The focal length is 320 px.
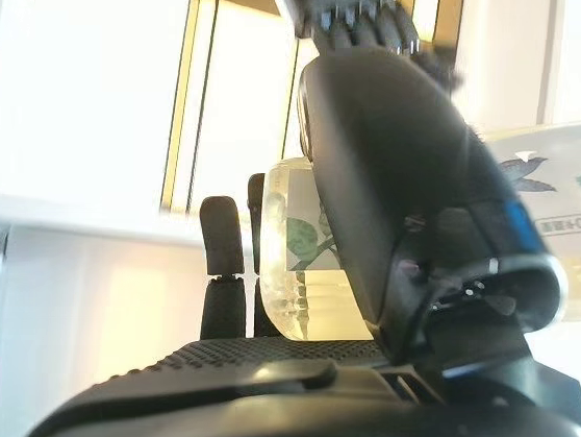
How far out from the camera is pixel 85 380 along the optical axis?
29.1cm

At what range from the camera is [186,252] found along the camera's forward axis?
11.30 inches

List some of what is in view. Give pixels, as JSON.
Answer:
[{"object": "bottle", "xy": [292, 255]}]

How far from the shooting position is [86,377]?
290 mm

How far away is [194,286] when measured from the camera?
291mm

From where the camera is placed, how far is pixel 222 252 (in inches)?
4.95
